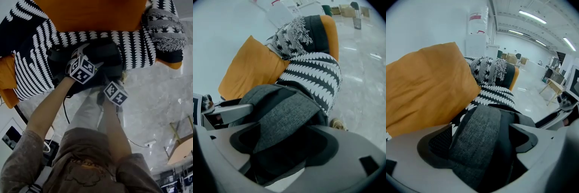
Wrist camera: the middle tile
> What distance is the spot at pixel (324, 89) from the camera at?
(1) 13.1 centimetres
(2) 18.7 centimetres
(2)
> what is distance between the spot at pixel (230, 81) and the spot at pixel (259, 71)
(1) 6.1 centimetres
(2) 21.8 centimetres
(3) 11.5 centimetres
(2)
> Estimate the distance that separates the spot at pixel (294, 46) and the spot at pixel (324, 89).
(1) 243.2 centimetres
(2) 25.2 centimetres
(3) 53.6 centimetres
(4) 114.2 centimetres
(2)
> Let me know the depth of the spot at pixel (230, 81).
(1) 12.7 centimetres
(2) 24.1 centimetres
(2)
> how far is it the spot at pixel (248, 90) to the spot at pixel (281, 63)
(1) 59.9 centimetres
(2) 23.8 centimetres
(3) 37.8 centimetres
(2)
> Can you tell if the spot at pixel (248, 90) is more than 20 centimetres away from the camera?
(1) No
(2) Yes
(2)
